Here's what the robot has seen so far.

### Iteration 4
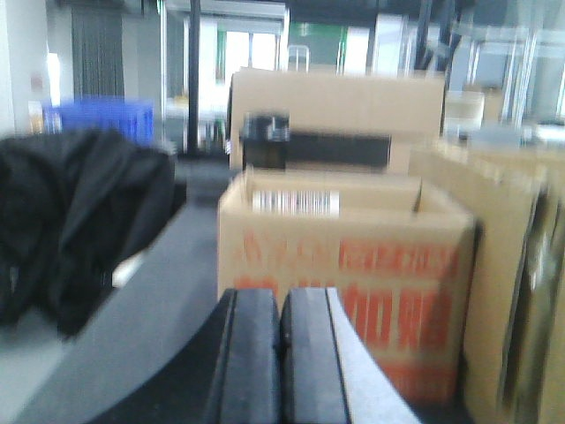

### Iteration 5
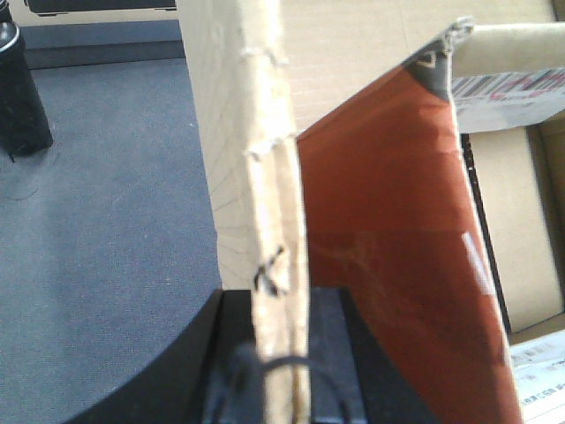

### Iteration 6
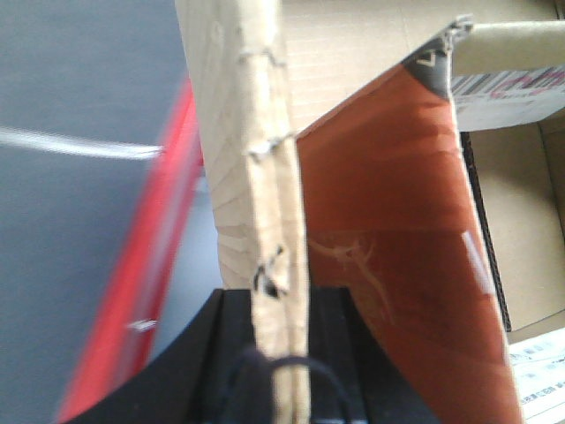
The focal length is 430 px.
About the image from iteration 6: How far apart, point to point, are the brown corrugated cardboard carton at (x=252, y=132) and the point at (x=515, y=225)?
Around 11.2 inches.
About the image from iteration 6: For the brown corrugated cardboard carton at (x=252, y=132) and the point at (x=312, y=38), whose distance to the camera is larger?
The point at (x=312, y=38) is deeper.
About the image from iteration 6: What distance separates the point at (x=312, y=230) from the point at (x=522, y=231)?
Somewhere around 7.1 inches.
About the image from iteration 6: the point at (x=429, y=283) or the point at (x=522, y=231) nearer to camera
The point at (x=429, y=283) is nearer the lens.
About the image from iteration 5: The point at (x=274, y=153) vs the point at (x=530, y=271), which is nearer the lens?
The point at (x=274, y=153) is nearer the lens.
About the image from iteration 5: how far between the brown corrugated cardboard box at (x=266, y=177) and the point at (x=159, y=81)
It's about 27.0 inches.
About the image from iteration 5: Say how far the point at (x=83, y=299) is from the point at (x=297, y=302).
Estimated: 19.6 inches.
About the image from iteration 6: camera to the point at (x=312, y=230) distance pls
The depth is 8.4 inches.
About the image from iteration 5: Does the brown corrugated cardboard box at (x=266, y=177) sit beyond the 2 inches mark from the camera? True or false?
True.
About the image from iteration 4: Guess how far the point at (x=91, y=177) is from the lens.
Somewhere near 41.8 inches.
